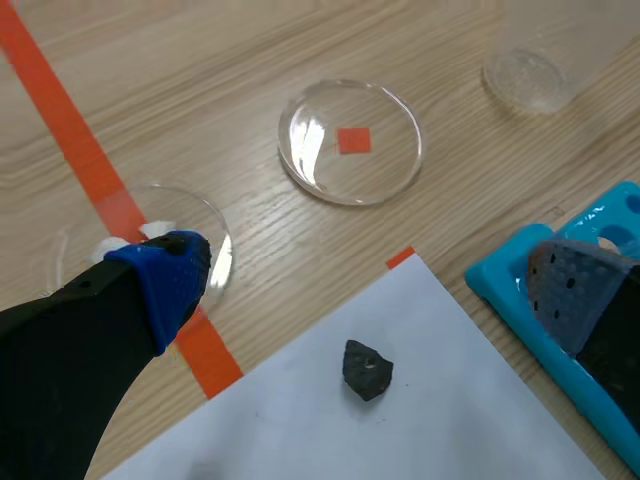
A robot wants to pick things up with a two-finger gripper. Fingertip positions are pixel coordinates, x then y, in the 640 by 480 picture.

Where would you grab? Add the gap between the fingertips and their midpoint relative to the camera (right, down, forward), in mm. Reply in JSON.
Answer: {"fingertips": [[339, 415], [380, 334]], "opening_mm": 44, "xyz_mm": [18, 63, 195]}

